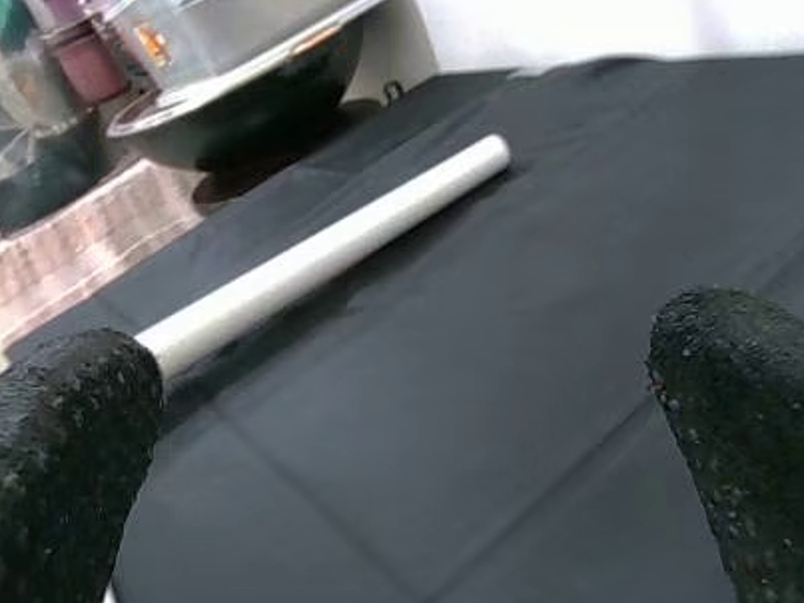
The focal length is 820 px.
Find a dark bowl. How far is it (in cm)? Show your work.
Pixel: (278, 112)
Endpoints: (145, 156), (351, 75)
Size in pixels = sqrt((351 - 145)^2 + (156 - 75)^2) = 221 px
True size ≈ 28.0 cm
Depth = focal length * true size / size in pixels = 820 * 28.0 / 221 = 103.9 cm
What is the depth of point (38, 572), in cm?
6.7
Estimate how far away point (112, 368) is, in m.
0.09
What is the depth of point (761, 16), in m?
0.58
